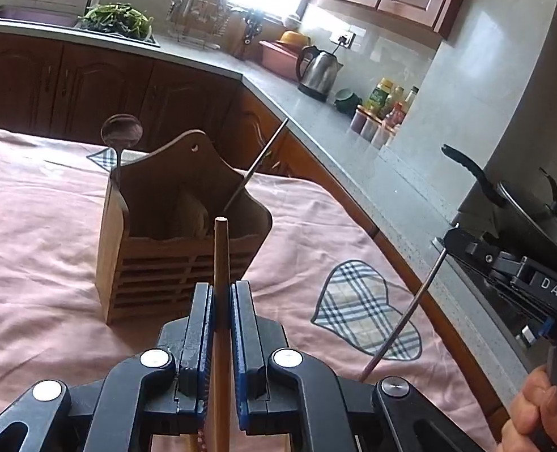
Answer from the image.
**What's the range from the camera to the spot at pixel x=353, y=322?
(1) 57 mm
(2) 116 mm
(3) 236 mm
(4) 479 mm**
4

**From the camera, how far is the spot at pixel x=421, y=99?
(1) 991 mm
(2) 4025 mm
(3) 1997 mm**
1

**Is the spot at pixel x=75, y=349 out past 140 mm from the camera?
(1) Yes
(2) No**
1

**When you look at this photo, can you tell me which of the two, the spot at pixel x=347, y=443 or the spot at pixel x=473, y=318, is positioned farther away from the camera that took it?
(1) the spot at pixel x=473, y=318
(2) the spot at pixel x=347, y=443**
1

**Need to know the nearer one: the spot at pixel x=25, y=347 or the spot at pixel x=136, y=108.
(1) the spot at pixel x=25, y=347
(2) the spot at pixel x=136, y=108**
1

